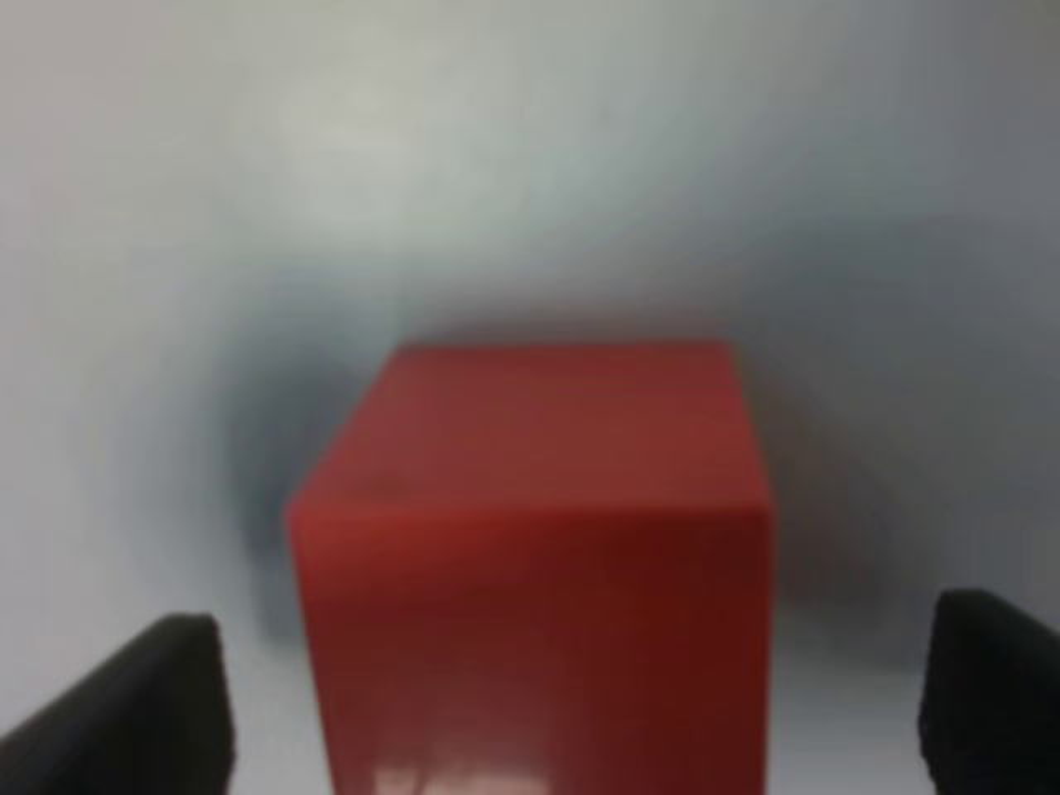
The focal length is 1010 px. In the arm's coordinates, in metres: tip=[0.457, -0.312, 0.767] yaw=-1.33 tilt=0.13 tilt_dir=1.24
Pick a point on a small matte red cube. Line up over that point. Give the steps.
Small matte red cube: pixel (532, 530)
Going straight down, the gripper lands at: (554, 650)
Gap right in the picture ≈ -0.001 m
Gap up in the picture ≈ 0.028 m
Picture right, in the arm's axes = (cos(yaw), sin(yaw)) = (cos(-1.33), sin(-1.33)) = (0.238, -0.971)
Picture up, in the arm's axes = (-sin(yaw), cos(yaw)) = (0.971, 0.238)
Move = gap right × picture right + gap up × picture up = -0.001 × (0.238, -0.971) + 0.028 × (0.971, 0.238) = (0.027, 0.008) m
New position = tip + move = (0.457, -0.312) + (0.027, 0.008) = (0.484, -0.304) m
Length of the move = √(0.027² + 0.008²) = 0.028 m
Lined up already (within 0.02 m)? 0.028 ≥ 0.02, so no
